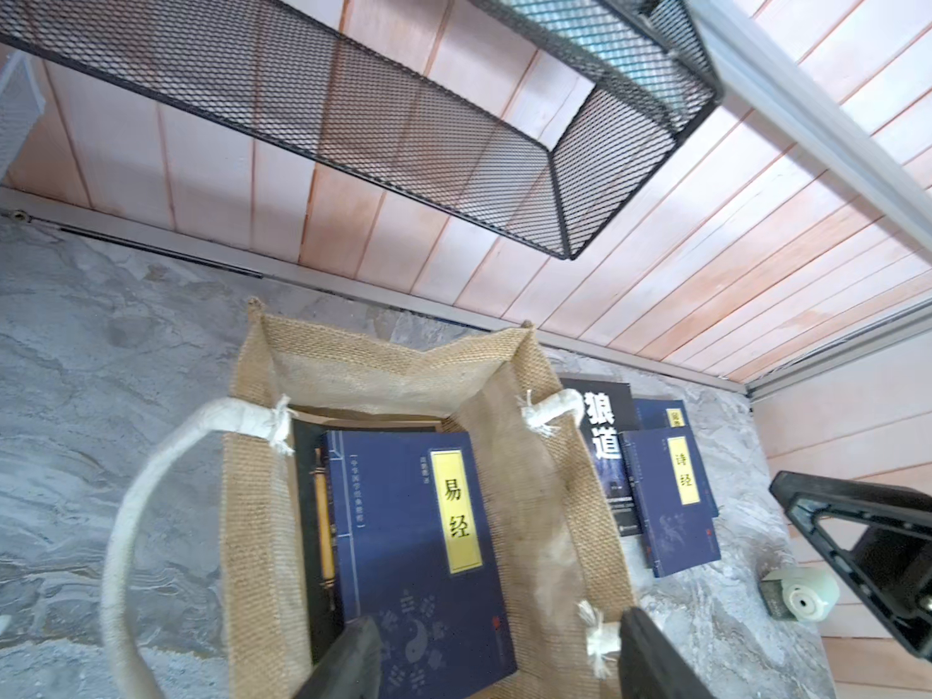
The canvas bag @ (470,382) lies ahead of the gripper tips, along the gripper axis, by 0.214 m.
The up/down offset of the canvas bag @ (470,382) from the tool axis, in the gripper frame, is 0.049 m down.
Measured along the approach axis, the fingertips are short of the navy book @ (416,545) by 0.166 m.
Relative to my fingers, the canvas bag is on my left.
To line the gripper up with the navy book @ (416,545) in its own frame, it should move 0.061 m to the left and 0.149 m down.
